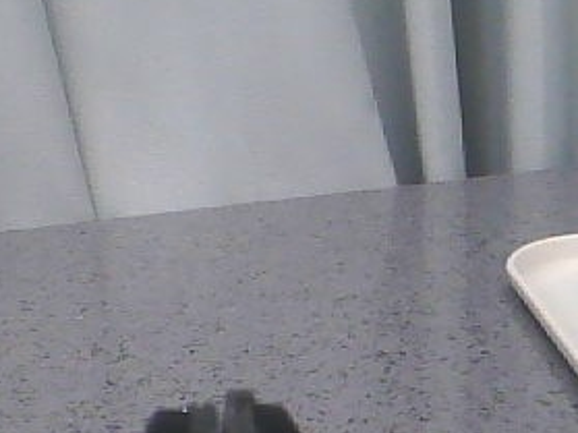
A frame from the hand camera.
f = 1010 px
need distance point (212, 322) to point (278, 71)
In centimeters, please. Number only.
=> 21.6
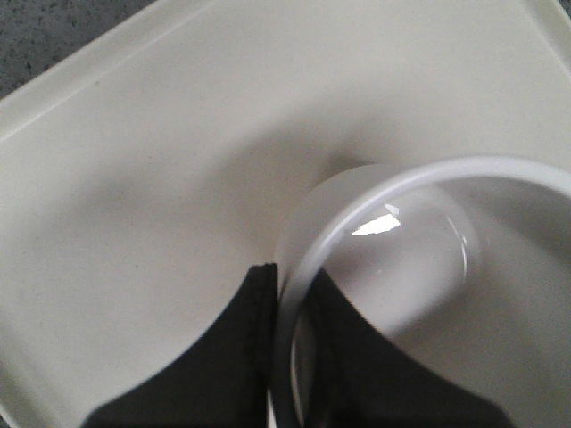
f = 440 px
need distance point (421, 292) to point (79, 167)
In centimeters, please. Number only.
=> 15.8
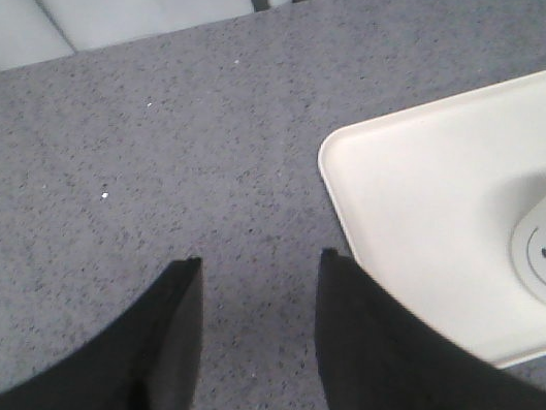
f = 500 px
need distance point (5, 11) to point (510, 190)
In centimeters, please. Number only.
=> 46.3
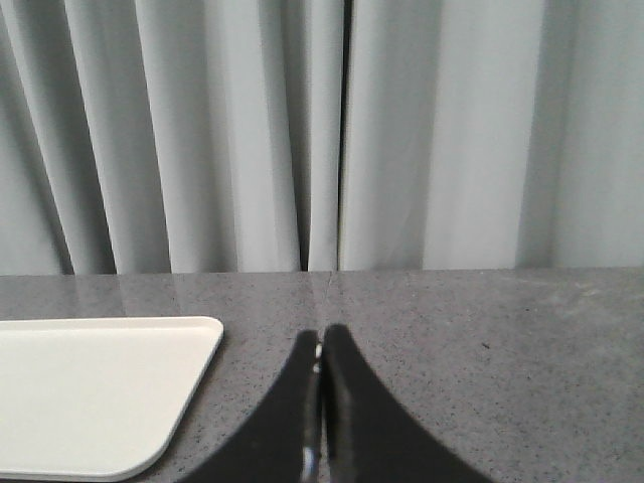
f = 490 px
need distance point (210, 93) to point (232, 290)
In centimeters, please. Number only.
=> 26.1
